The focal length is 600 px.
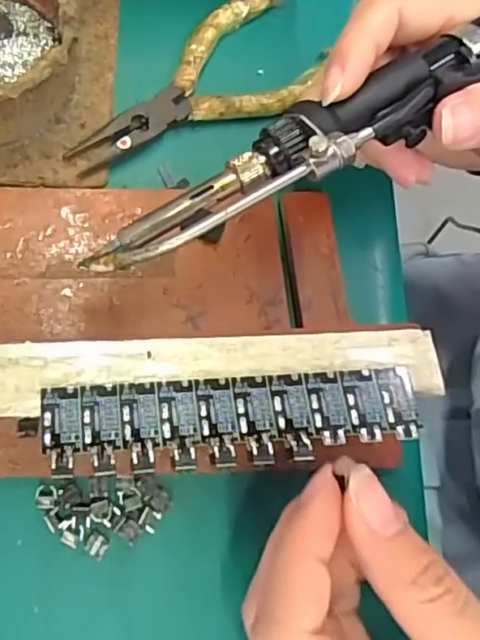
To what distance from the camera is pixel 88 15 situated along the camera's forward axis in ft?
0.794

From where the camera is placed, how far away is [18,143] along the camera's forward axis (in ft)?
0.719

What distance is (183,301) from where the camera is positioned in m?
0.223

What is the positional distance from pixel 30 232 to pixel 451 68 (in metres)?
0.153

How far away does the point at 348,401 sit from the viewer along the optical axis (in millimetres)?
197

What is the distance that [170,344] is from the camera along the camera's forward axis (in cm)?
18.7

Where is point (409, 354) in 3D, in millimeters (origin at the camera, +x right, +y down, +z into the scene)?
(49, 7, 206)

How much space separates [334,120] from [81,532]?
15.1 cm

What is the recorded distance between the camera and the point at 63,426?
17.0 cm

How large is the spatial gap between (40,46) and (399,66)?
14.2 centimetres

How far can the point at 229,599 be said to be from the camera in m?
0.215

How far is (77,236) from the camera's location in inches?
8.47

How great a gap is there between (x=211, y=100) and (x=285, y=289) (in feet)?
0.274

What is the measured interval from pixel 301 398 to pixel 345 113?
0.088 metres

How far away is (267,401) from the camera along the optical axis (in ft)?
0.620

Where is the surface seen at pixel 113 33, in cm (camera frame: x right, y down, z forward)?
(-5.5, -12.8, 24.3)

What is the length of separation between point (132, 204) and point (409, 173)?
0.098 meters

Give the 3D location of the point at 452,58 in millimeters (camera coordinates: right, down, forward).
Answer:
(68, -86, 198)
